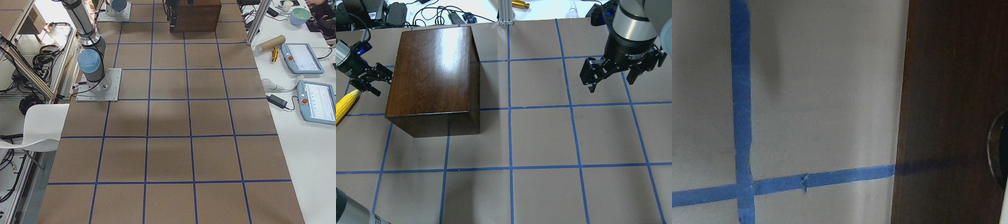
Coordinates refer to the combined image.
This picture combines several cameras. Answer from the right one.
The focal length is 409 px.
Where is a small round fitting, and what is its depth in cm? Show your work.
Position in the image: (998, 159)
Edges: (993, 176), (1006, 111)
Size in the image = sqrt((1006 - 993)^2 + (176 - 111)^2) = 66 px
Actual size: about 3.1 cm
Distance from the camera = focal length * actual size / size in the image = 409 * 3.1 / 66 = 19.2 cm
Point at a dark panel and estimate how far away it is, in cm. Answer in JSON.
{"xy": [961, 77], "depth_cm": 20.7}
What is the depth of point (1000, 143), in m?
0.18
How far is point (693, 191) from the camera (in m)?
0.24
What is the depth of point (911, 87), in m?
0.26
